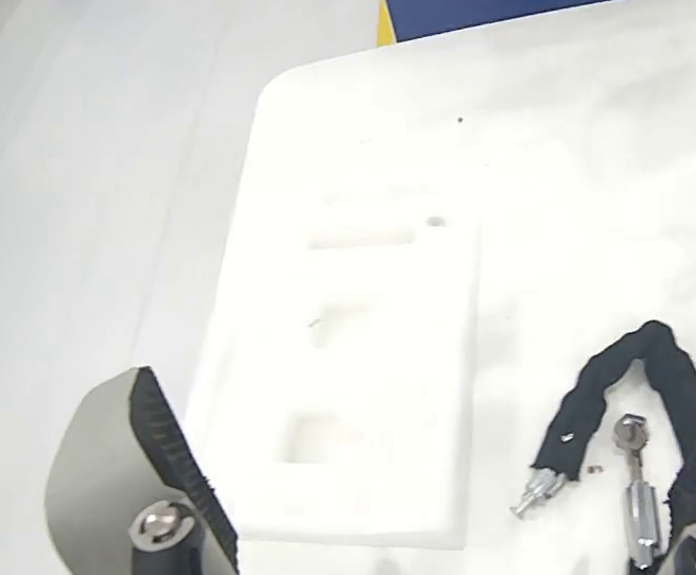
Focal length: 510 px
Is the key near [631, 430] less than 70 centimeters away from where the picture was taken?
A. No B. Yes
B. Yes
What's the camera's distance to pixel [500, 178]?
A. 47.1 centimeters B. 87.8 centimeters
A. 47.1 centimeters
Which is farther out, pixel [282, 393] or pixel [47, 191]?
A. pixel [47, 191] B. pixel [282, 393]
A. pixel [47, 191]
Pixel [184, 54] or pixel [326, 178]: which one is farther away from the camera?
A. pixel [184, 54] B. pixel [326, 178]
A. pixel [184, 54]
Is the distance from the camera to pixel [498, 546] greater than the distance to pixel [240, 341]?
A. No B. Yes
A. No
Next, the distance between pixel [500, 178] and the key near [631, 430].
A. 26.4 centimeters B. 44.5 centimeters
A. 26.4 centimeters
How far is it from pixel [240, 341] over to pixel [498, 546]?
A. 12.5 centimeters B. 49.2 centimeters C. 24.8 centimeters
C. 24.8 centimeters
